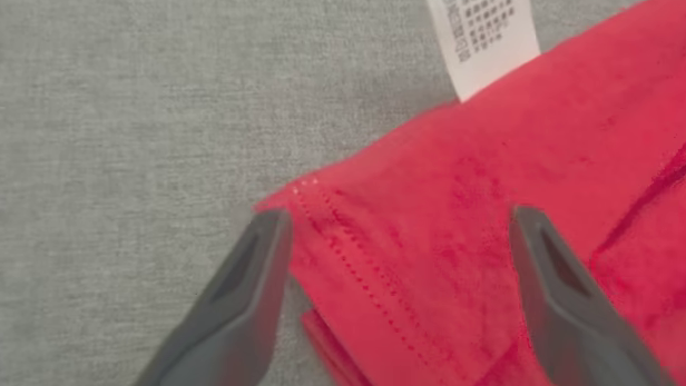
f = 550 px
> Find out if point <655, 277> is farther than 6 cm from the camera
yes
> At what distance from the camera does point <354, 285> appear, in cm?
12.7 cm
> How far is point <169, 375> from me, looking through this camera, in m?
0.072 m
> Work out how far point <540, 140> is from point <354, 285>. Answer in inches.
2.3 in
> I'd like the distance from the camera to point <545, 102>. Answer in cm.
13.5 cm
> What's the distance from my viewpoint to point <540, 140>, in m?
0.133 m
